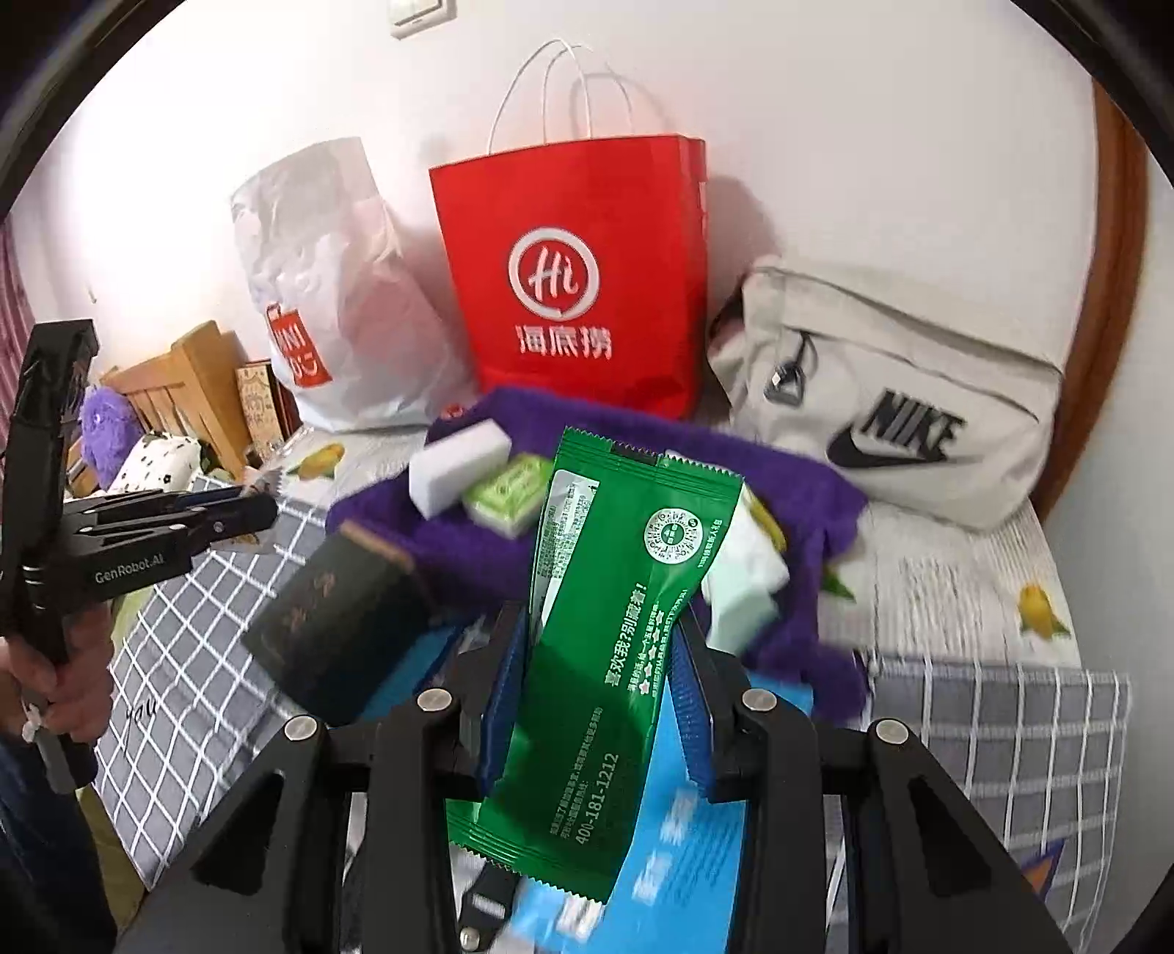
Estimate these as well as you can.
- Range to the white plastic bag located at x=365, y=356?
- Close to 389 mm.
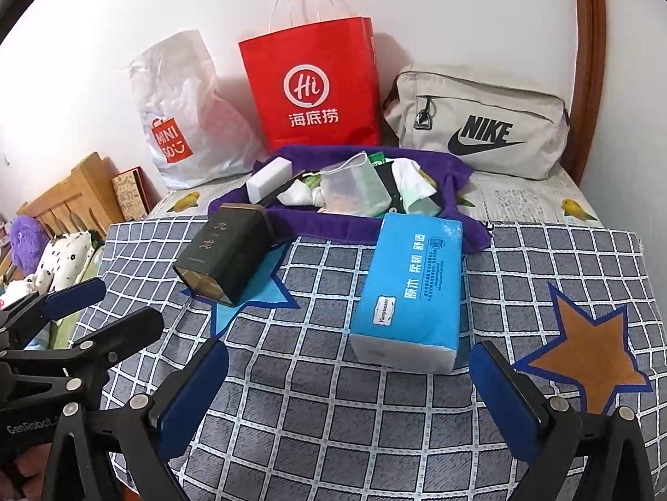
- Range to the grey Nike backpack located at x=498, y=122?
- Close to 396 mm.
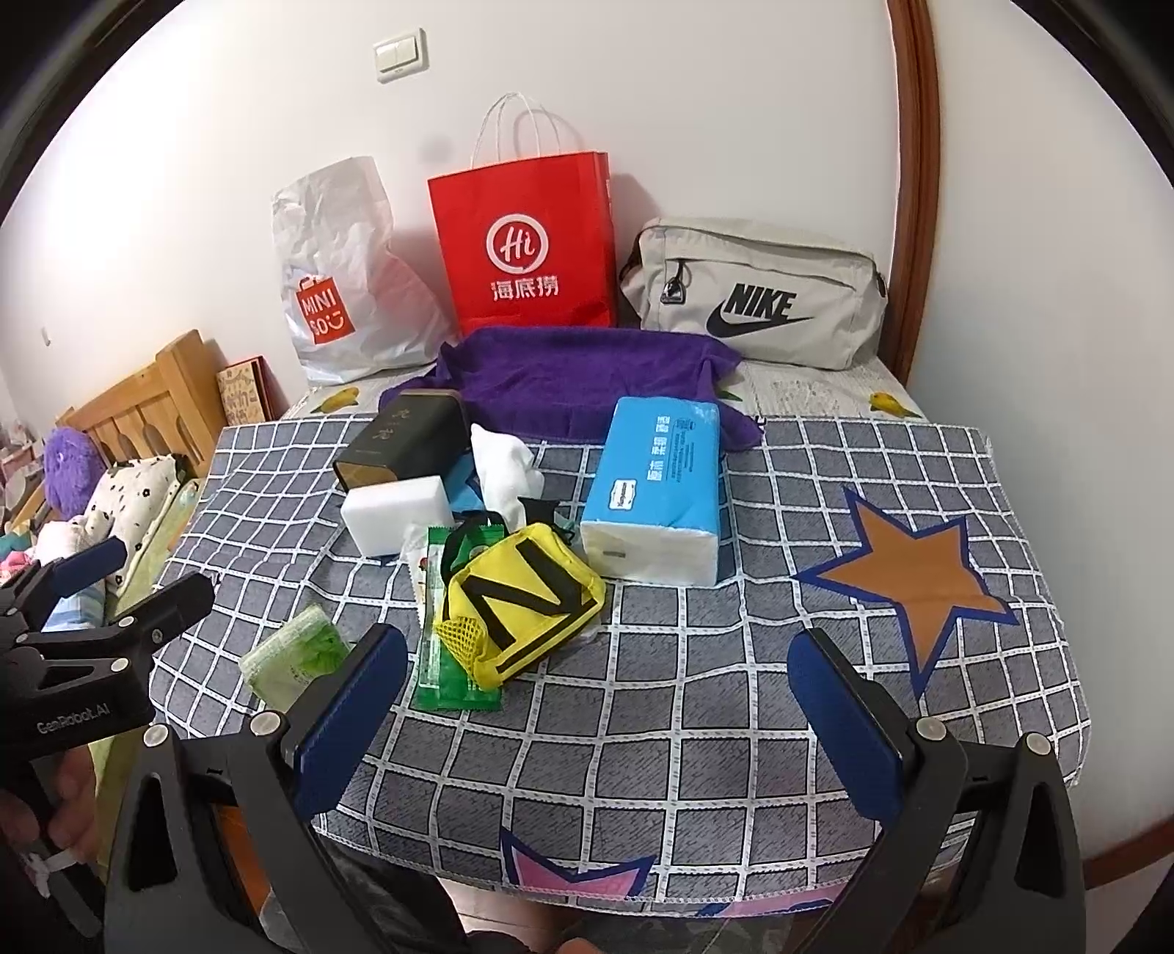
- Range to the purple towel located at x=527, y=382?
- Close to 534 mm.
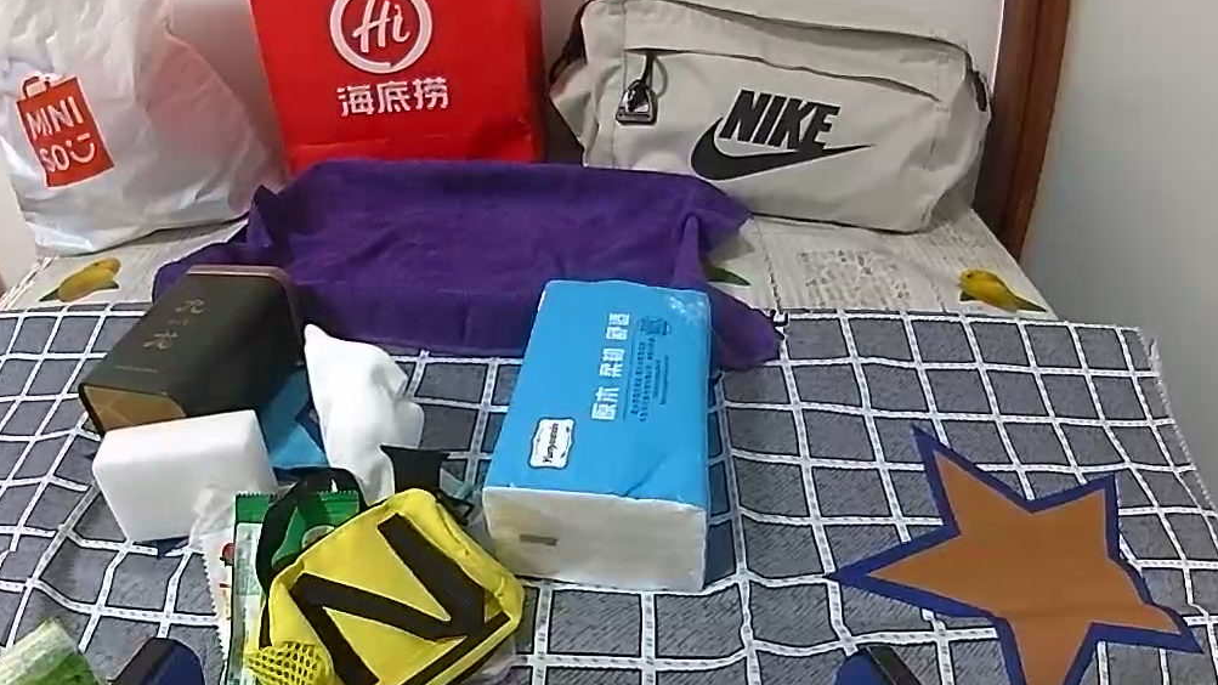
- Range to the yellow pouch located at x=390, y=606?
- Close to 276 mm.
